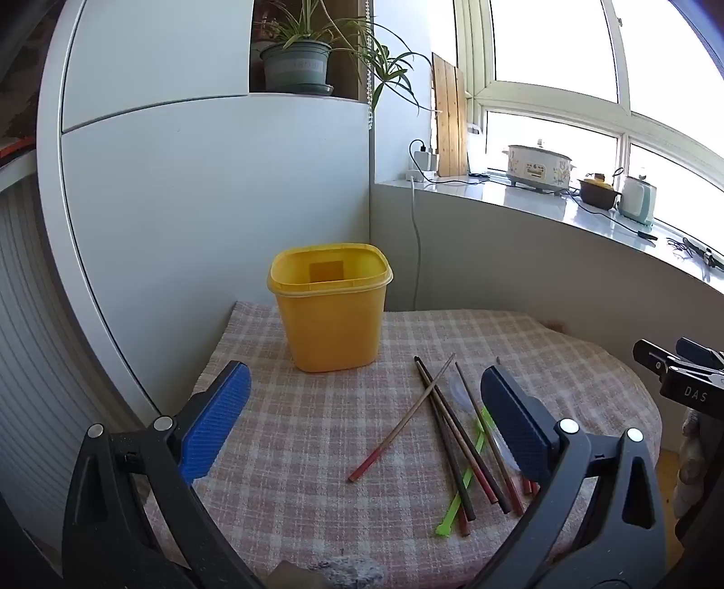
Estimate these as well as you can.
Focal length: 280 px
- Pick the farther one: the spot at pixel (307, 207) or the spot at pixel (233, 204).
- The spot at pixel (307, 207)
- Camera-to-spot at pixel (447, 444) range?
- Roughly 25.8 cm
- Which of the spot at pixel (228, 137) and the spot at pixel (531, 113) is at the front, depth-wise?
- The spot at pixel (228, 137)
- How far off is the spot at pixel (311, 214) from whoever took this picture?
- Roughly 55.2 cm
